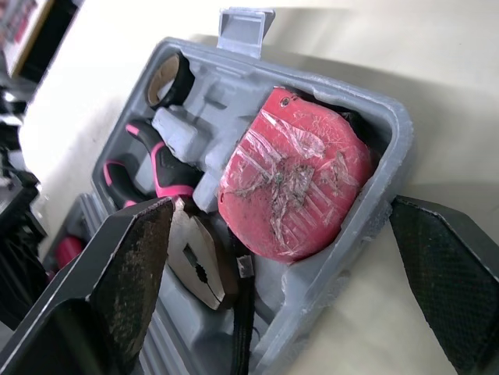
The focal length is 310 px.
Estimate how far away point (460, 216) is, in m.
0.074
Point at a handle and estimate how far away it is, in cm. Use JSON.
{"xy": [175, 179], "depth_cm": 15.3}
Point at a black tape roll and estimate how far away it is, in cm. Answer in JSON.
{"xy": [175, 70], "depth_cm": 18.8}
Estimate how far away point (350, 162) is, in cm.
9.0
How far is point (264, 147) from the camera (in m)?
0.115
